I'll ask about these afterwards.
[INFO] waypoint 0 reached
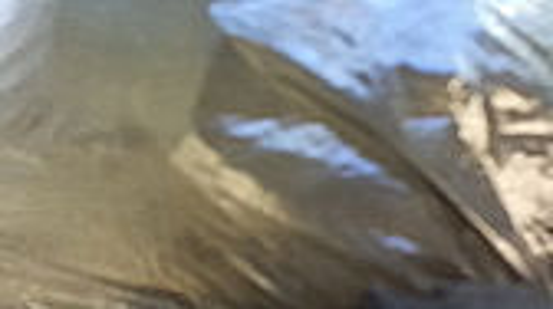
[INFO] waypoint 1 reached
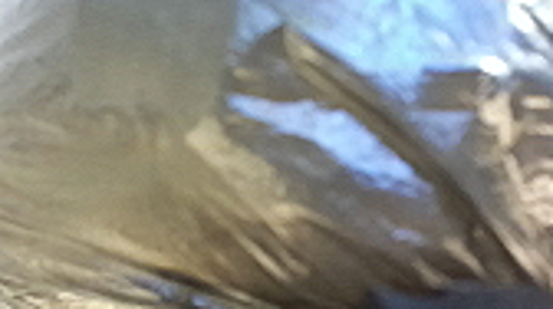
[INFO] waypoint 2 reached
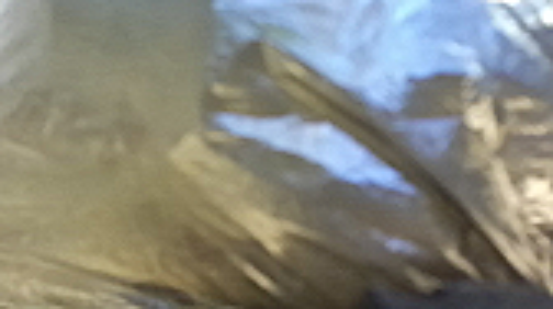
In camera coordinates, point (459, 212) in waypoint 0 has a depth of 23.5cm.
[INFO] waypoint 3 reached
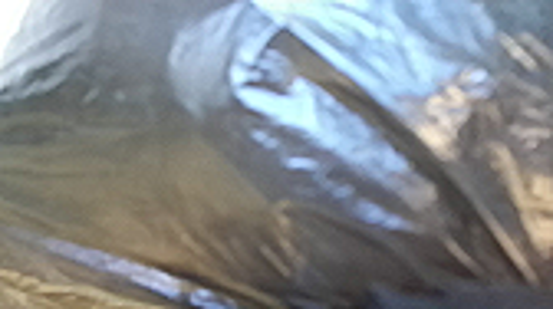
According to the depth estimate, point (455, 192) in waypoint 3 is 13.7cm from the camera.
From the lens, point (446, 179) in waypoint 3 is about 13.7cm away.
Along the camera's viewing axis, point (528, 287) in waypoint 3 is 13.4cm out.
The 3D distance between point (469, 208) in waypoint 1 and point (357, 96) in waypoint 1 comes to 11.8cm.
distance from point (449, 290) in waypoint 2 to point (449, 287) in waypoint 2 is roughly 0.8cm
